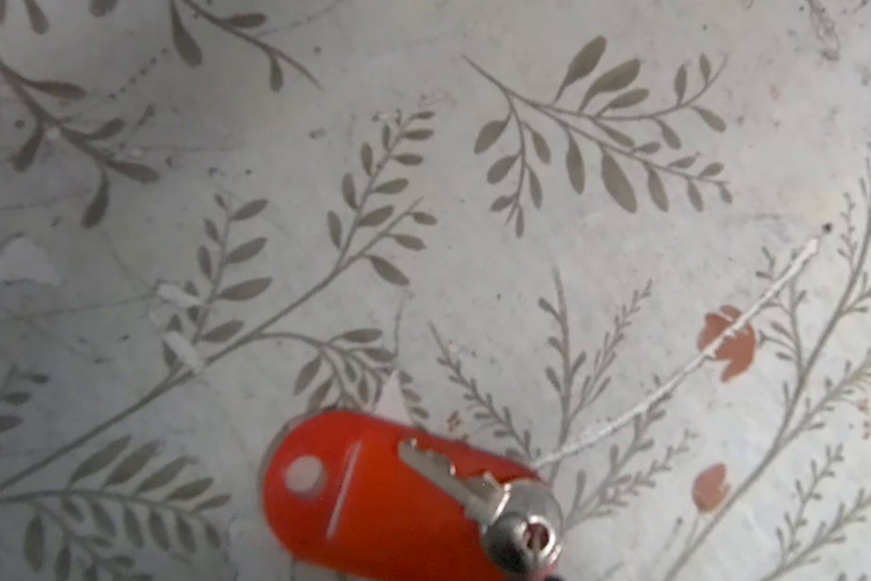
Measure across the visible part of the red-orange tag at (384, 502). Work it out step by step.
Physical size ≈ 3.5 cm
Endpoints: (267, 469), (477, 528)
Size in pixels = √((477 - 267)² + (528 - 469)²) = 218 px
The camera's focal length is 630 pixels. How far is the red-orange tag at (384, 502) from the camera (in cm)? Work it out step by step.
Depth = focal length × physical size / size in pixels = 630 × 3.5 / 218 = 10.1 cm
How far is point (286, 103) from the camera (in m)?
0.11
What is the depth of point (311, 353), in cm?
10.4
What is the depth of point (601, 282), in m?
0.11
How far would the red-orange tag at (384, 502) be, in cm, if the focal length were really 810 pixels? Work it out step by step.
Depth = focal length × physical size / size in pixels = 810 × 3.5 / 218 = 13.0 cm
